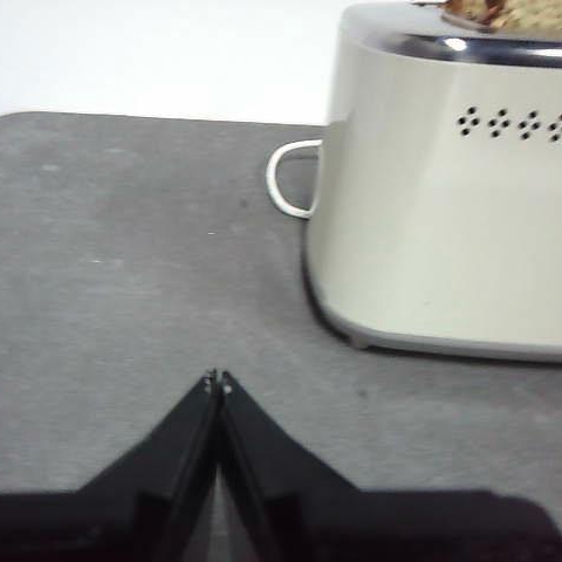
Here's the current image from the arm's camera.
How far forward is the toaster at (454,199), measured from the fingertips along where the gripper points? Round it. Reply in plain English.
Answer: 16 cm from the fingertips.
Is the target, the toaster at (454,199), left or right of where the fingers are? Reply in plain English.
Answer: Right!
